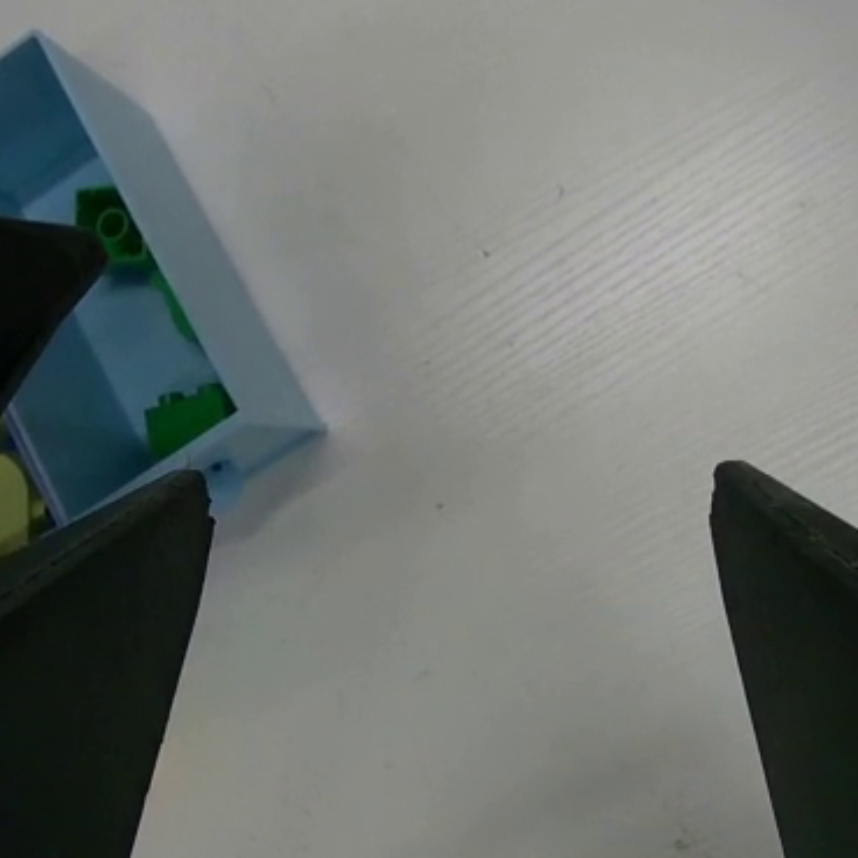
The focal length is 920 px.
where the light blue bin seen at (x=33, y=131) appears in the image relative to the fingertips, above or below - above
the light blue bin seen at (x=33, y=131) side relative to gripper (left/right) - left
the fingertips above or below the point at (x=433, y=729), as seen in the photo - above
